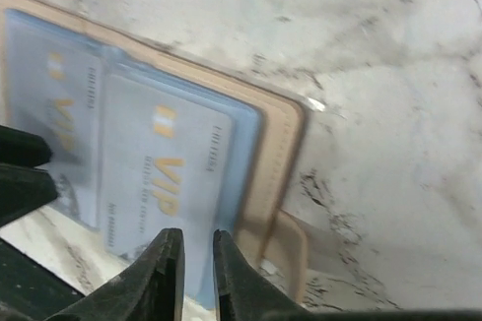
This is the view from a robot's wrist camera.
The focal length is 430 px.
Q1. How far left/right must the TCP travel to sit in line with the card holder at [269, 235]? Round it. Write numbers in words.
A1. Three centimetres right.

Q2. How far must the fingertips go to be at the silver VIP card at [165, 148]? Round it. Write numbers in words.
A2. Four centimetres.

